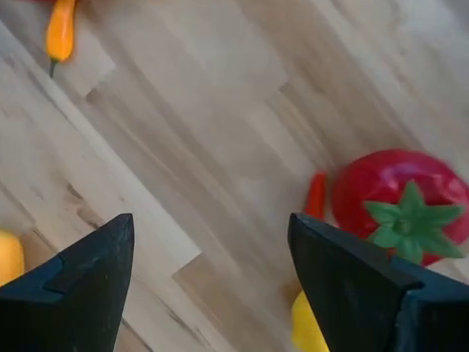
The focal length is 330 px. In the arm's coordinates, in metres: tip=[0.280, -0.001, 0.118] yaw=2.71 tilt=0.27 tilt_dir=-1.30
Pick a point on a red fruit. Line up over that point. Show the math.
Red fruit: at (402, 206)
Where the gripper would land: (232, 169)
Error right in the image: about 0.088 m
Error up in the image: about -0.008 m
Image right, in the arm's axes = (cos(yaw), sin(yaw)) = (cos(2.71), sin(2.71)) = (-0.908, 0.418)
Image up, in the arm's axes = (-sin(yaw), cos(yaw)) = (-0.418, -0.908)
Move = error right * image right + error up * image up = 0.088 * (-0.908, 0.418) + (-0.008) * (-0.418, -0.908) = (-0.077, 0.044) m
Target = tip + move = (0.280, -0.001) + (-0.077, 0.044) = (0.203, 0.043) m
Length of the move = sqrt((-0.077)^2 + 0.044^2) = 0.089 m
Lined up before the move (within 0.02 m)? 0.089 >= 0.02, so no
